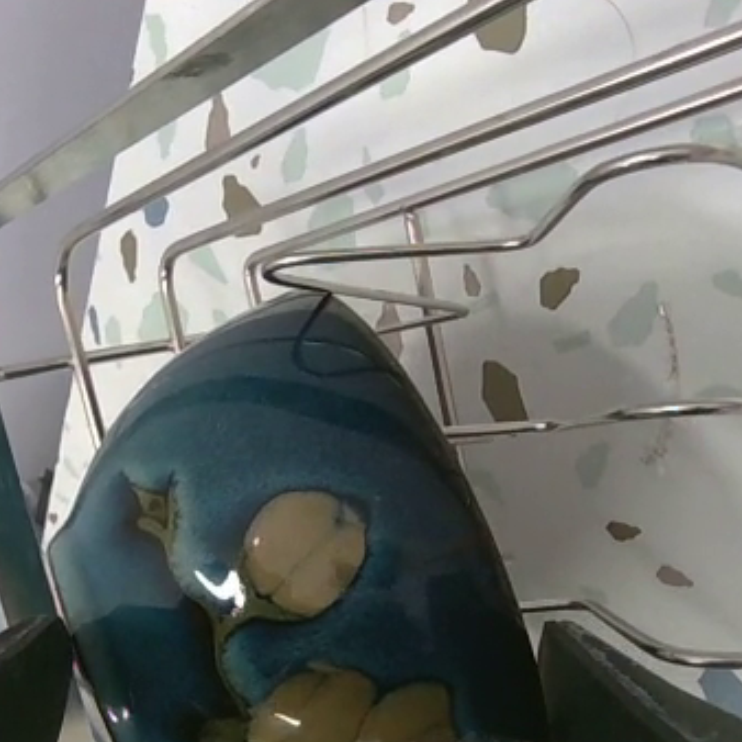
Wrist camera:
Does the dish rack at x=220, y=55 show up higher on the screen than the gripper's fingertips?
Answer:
Yes
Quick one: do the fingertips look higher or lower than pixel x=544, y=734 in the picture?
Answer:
Higher
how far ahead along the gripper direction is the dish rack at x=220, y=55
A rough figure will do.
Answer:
4 cm
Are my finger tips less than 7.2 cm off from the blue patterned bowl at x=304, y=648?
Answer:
Yes
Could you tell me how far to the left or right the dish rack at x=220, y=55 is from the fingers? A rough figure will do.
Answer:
Left 1 cm
